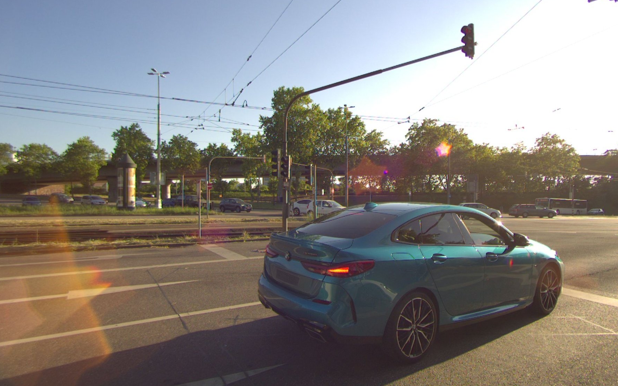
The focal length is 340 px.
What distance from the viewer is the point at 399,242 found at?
331 centimetres

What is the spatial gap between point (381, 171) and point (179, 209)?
55.2 metres

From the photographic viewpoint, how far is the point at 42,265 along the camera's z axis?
7.21 metres

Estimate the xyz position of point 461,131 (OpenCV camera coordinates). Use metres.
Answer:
(35.42, -13.71, 79.63)

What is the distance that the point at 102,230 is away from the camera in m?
14.7

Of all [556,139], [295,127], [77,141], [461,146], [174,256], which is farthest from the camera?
[556,139]

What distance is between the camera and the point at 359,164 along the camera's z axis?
254 feet

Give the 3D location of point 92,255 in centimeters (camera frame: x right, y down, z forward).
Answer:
(-543, 152, 856)

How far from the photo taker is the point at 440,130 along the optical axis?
2881 inches

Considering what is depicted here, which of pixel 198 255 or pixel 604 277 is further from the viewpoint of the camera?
pixel 198 255

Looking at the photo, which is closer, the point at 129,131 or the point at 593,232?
the point at 593,232

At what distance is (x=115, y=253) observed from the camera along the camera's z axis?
8848 millimetres

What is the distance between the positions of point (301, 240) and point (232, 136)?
2105 inches

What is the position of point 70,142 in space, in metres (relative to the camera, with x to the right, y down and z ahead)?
(-51.13, -10.48, 73.41)

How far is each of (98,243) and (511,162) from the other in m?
78.8

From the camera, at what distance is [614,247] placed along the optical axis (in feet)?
35.9

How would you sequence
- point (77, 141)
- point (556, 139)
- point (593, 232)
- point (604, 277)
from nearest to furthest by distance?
point (604, 277) → point (593, 232) → point (77, 141) → point (556, 139)

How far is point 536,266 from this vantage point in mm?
4403

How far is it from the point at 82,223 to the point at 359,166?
6639cm

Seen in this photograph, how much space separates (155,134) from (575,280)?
123ft

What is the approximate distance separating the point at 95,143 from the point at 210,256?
8201 cm

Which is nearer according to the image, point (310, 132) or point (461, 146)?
point (310, 132)

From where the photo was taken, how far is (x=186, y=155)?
75.3 metres
